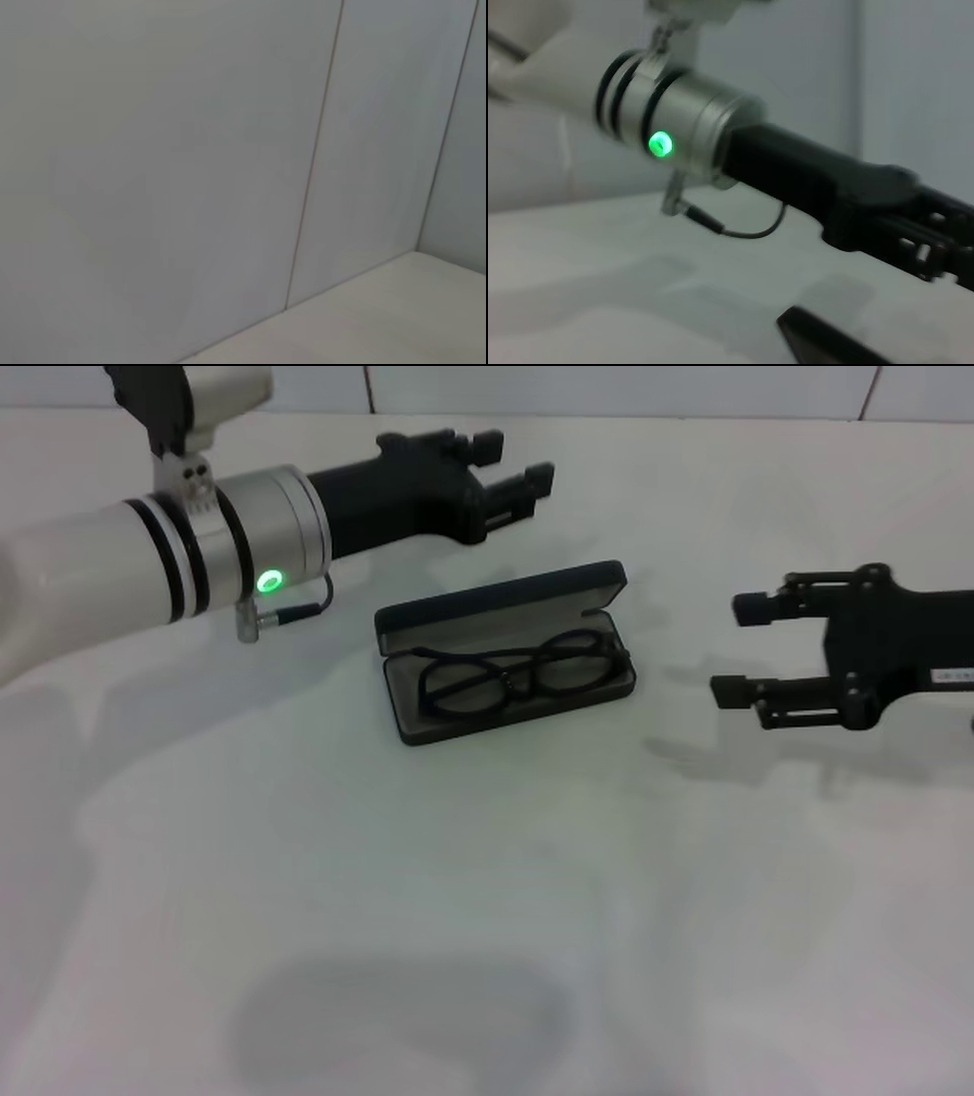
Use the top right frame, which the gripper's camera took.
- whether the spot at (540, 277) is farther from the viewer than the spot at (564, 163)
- Nope
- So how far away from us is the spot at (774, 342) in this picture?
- The camera is 48.5 cm from the spot at (774, 342).
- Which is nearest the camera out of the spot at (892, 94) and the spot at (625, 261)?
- The nearer one is the spot at (625, 261).
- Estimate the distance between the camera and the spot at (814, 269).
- 58.7 cm from the camera.
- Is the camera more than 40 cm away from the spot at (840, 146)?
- Yep
